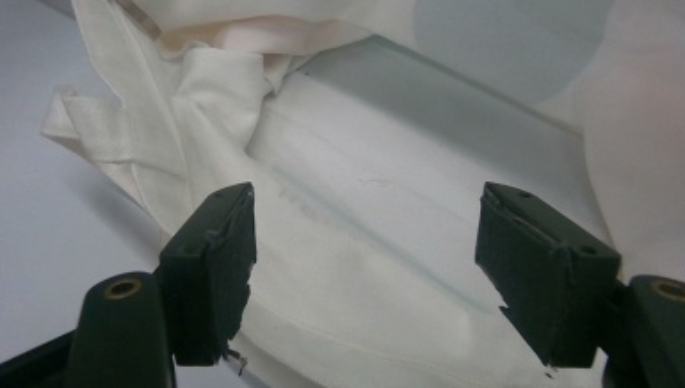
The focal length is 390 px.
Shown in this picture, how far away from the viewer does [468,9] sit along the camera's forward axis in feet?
0.661

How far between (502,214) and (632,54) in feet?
0.427

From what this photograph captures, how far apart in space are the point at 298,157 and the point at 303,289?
0.317ft

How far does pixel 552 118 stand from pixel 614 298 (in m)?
0.165

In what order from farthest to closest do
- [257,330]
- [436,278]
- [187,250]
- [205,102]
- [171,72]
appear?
[171,72]
[205,102]
[436,278]
[257,330]
[187,250]

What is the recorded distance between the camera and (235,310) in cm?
8.2

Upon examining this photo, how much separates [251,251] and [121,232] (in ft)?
0.548

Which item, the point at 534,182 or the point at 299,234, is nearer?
the point at 299,234

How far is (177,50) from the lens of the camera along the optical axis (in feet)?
0.814

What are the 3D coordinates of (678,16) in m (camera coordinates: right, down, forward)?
(0.116, -0.061, 0.135)

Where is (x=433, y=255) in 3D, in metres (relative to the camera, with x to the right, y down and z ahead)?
(0.044, 0.030, 0.189)

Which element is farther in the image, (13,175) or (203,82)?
(13,175)

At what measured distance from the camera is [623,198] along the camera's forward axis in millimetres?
170

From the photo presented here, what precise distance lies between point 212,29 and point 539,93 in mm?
192

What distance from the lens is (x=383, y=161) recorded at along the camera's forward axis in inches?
8.64

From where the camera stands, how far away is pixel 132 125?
0.483 feet

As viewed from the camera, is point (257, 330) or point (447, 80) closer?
point (257, 330)

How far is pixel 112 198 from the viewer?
23.5 centimetres

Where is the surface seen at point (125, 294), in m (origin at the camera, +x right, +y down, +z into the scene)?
(-0.037, 0.017, 0.065)

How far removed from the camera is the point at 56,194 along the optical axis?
241 mm

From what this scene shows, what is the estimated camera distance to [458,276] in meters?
0.183

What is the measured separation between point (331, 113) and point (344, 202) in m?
0.064

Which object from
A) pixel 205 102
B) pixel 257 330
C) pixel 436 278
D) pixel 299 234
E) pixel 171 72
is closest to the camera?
pixel 257 330
